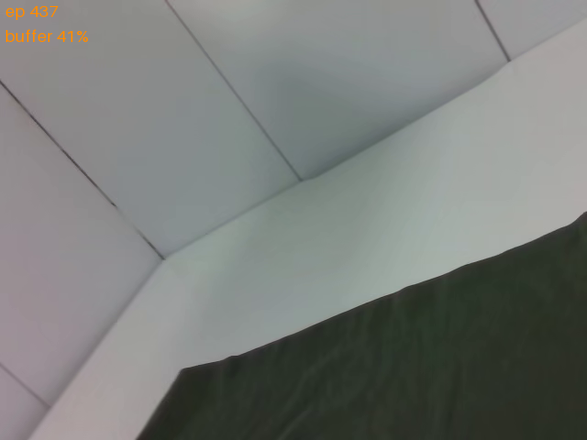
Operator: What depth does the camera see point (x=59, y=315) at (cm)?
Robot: Approximately 97.7 centimeters.
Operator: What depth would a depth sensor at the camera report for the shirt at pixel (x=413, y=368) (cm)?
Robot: The depth is 42.1 centimeters.
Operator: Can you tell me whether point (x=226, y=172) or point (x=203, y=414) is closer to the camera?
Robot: Pretty sure it's point (x=203, y=414).
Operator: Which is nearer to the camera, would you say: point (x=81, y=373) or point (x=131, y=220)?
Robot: I'd say point (x=81, y=373).
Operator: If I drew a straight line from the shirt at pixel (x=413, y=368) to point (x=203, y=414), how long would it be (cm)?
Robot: About 24.5 centimeters apart.
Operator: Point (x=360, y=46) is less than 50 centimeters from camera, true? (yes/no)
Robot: no
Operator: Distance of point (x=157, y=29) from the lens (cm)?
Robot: Estimated at 89.0 centimeters.
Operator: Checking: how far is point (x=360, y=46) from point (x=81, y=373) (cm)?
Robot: They're about 69.4 centimeters apart.
